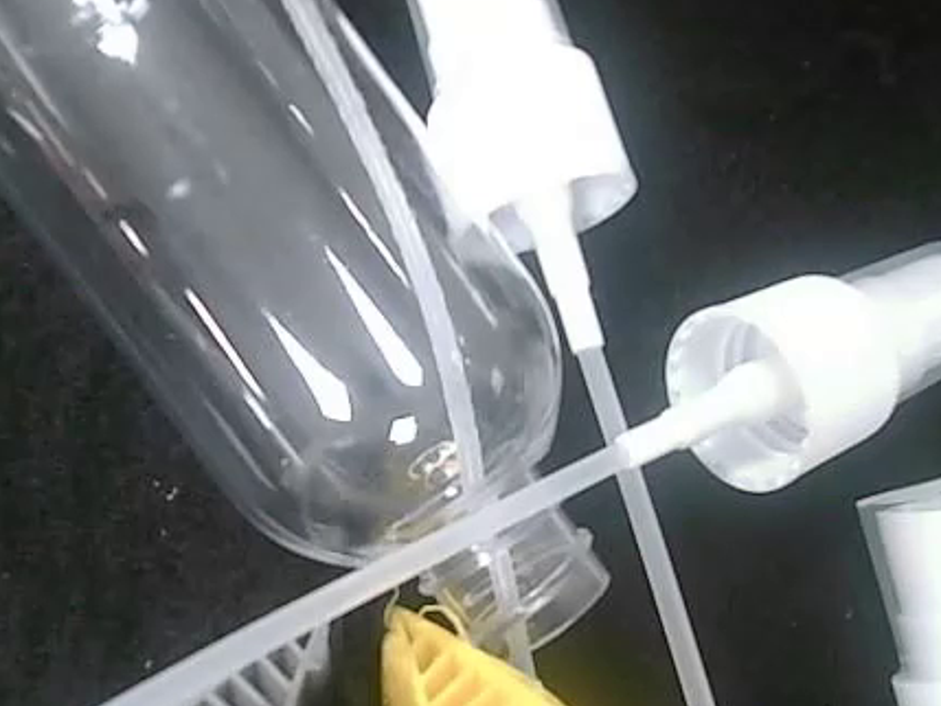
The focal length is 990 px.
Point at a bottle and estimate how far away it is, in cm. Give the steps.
Pixel: (161, 126)
Edges: (95, 305), (391, 86)
Apparent size = √((391 - 95)² + (305 - 86)²) = 368 px
Actual size ≈ 4.2 cm
Distance from the camera = focal length × actual size / apparent size = 990 × 4.2 / 368 = 11.3 cm
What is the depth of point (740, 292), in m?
0.14
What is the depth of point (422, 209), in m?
0.11
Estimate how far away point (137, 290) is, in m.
0.11
